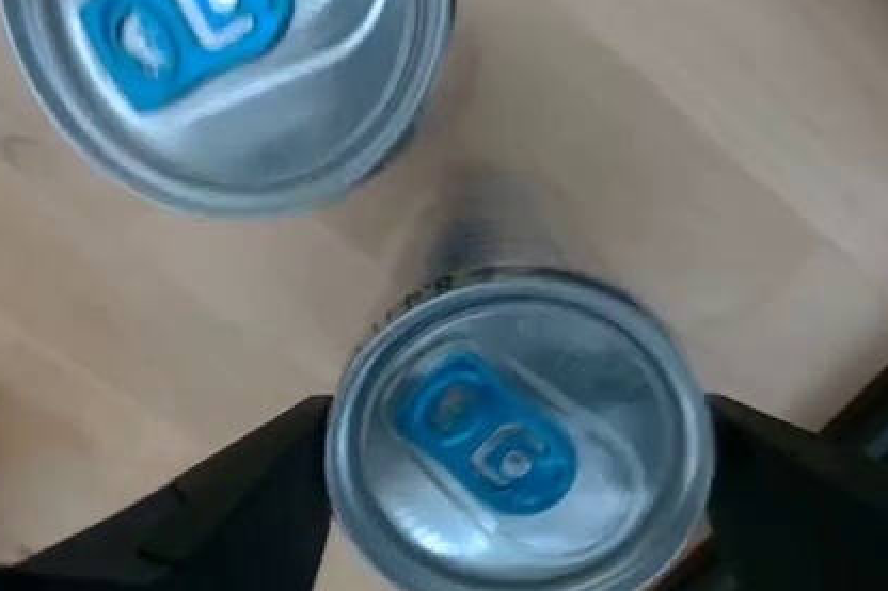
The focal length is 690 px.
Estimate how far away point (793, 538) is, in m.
0.079
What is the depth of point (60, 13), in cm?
7.8
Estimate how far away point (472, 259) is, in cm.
21.8
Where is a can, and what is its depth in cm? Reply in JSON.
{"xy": [227, 37], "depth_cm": 7.7}
